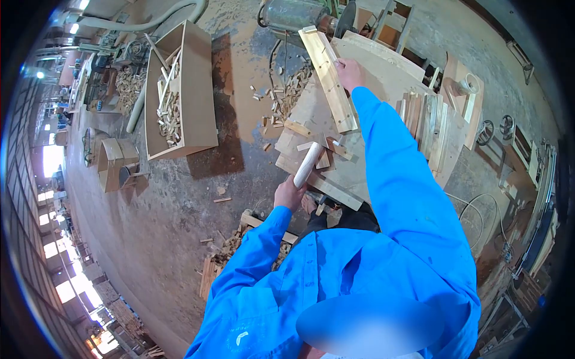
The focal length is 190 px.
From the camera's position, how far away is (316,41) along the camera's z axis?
50.8cm

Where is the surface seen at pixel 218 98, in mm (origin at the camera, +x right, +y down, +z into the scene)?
(-681, -802, 1575)

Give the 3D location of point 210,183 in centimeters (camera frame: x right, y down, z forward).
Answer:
(-77.5, 3.0, 171.0)

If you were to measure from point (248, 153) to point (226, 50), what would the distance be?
3.771 feet

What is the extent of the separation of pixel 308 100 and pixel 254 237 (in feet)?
1.521

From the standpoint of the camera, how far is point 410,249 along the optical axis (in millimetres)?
187

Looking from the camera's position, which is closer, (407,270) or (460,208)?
(407,270)

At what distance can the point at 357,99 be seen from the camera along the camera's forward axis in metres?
0.427

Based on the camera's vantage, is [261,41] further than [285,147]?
Yes

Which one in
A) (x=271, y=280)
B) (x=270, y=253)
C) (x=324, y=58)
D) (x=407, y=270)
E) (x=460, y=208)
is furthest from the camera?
(x=460, y=208)

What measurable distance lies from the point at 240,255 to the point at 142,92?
8.798 ft

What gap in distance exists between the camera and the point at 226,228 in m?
1.730

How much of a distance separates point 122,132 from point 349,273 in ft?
12.125

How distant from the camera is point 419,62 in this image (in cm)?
72.2

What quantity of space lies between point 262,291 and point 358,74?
575 mm

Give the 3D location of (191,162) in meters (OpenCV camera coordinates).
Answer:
(-1.013, -0.191, 1.735)

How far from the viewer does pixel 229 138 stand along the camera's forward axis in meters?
1.579

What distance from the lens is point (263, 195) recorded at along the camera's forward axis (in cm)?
156.4

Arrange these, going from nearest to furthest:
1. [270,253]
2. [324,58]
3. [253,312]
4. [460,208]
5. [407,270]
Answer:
[407,270], [253,312], [270,253], [324,58], [460,208]

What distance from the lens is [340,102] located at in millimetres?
535

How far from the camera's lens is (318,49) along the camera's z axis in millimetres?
514

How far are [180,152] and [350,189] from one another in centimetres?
183.6

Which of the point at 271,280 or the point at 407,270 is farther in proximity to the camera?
the point at 271,280
